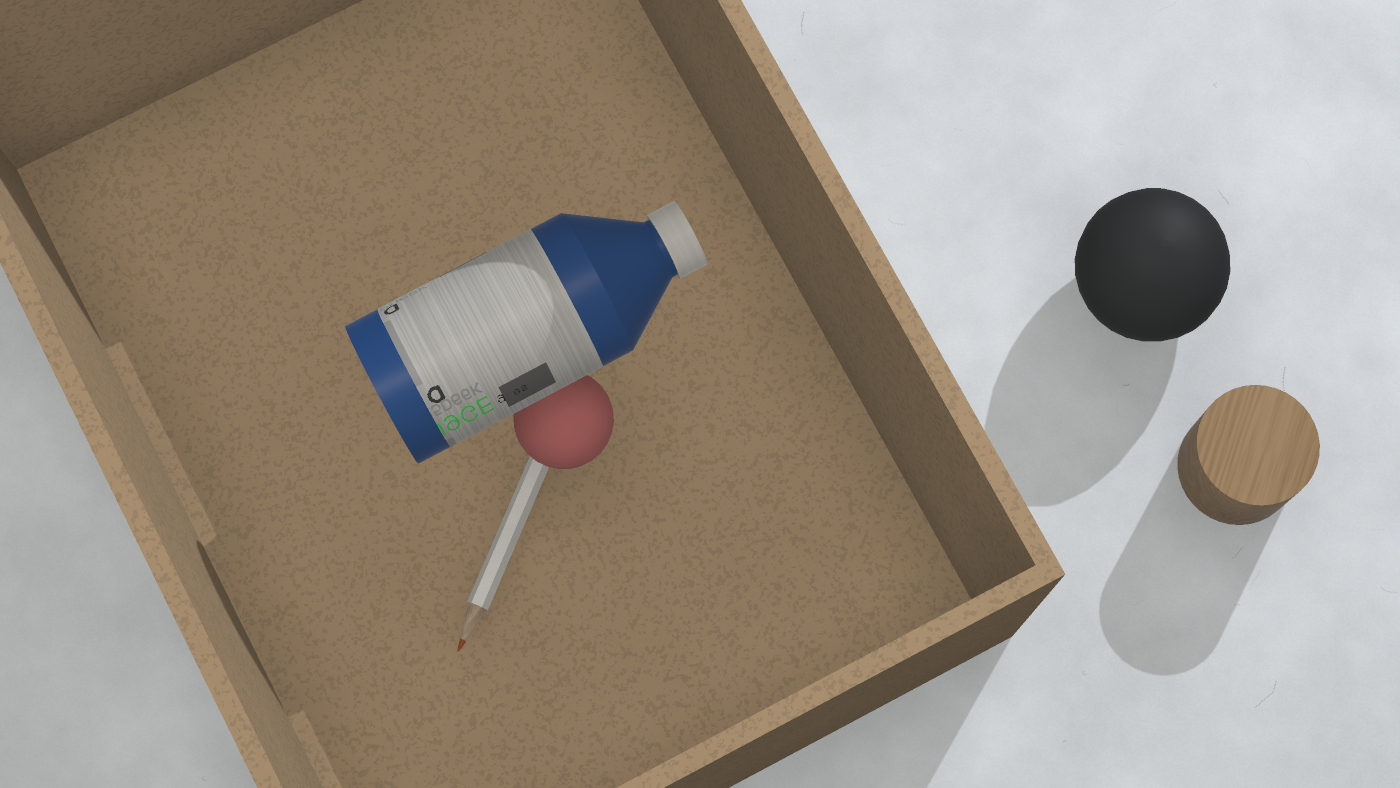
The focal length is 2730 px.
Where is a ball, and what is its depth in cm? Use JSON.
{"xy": [567, 425], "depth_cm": 114.6}
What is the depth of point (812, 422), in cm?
119.8
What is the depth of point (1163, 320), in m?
1.161
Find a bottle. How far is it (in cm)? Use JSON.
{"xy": [519, 322], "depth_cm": 110.3}
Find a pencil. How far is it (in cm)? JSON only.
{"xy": [503, 546], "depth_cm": 117.6}
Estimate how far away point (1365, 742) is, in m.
1.171
